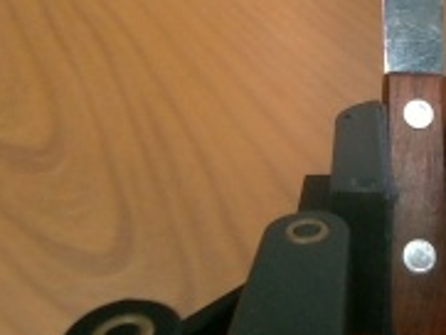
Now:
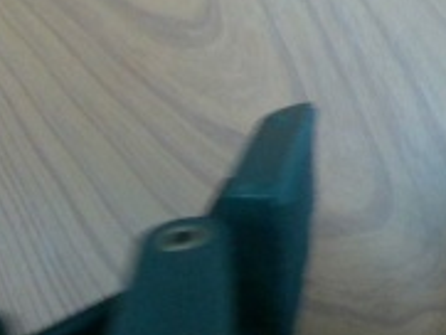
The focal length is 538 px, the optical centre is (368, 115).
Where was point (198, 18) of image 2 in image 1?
[45, 146]
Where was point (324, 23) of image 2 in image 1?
[147, 143]
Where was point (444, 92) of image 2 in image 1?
[244, 198]
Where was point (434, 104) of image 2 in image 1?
[235, 210]
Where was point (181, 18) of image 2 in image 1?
[31, 147]
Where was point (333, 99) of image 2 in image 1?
[151, 211]
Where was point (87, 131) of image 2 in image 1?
out of view
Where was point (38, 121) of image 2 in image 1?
out of view
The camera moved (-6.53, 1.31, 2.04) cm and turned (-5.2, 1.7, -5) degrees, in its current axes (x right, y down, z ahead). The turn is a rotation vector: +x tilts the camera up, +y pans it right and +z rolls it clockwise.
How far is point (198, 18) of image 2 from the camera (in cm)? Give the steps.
In image 1: (45, 146)
Lens distortion: small
Corrected for the turn = (45, 146) rotated by (5.2, -1.7, 5) degrees = (23, 68)
Shift in x = 23 - 198 = -175 px
Pixels from centre = 23 - 368 = -345 px
Depth = (focal length * move right - pixels from centre * move ahead) / shift = (538 * (-6.53) - (-345) * 2.04) / (-175) = (-3513.14 - (-703.8)) / (-175) = -2809.34 / (-175) = 16.1 cm
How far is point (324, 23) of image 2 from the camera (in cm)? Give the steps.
In image 1: (147, 143)
Lens distortion: small
Corrected for the turn = (147, 143) rotated by (5.2, -1.7, 5) degrees = (128, 74)
Shift in x = 128 - 324 = -196 px
Pixels from centre = 128 - 368 = -240 px
Depth = (focal length * move right - pixels from centre * move ahead) / shift = (538 * (-6.53) - (-240) * 2.04) / (-196) = (-3513.14 - (-489.6)) / (-196) = -3023.54 / (-196) = 15.4 cm
